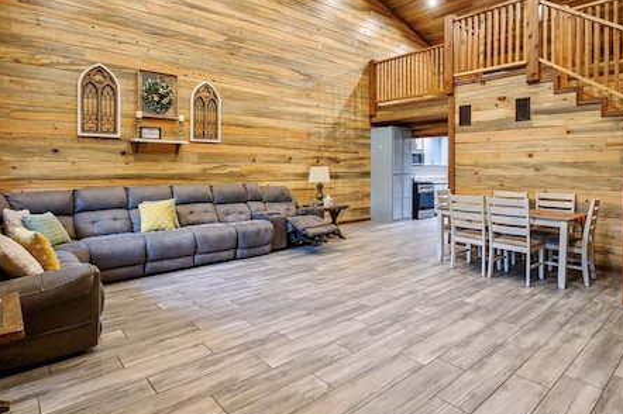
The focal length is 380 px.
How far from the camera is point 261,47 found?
242 inches

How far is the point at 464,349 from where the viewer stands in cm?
260

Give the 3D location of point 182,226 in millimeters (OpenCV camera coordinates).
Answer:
(-1689, 229, 4922)

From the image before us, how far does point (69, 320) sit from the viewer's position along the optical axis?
7.68 feet

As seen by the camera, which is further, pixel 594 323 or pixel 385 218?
pixel 385 218

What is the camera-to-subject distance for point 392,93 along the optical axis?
7583 mm

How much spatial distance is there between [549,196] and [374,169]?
3.71 m

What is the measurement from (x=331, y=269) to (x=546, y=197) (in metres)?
2.80

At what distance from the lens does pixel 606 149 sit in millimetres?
4481

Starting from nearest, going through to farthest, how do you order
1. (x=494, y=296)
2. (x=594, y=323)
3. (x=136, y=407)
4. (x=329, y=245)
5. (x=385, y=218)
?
(x=136, y=407) < (x=594, y=323) < (x=494, y=296) < (x=329, y=245) < (x=385, y=218)

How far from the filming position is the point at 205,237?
4515 millimetres

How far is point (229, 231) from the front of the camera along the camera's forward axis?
186 inches

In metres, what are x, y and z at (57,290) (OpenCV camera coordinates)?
(-1.53, 0.49, 2.26)

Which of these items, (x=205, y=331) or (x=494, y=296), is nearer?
(x=205, y=331)

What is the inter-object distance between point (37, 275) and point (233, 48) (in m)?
4.58

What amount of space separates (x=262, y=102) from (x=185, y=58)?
145cm

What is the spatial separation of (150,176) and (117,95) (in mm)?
1155

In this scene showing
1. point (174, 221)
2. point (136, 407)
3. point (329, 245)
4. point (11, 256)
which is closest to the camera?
point (136, 407)

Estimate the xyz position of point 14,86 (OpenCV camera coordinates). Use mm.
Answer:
(-3390, -1377, 4065)

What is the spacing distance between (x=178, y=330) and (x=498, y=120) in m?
4.78

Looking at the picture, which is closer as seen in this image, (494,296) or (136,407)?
(136,407)

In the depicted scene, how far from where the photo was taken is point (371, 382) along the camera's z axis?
2.20m

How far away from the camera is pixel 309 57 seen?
6.85 m
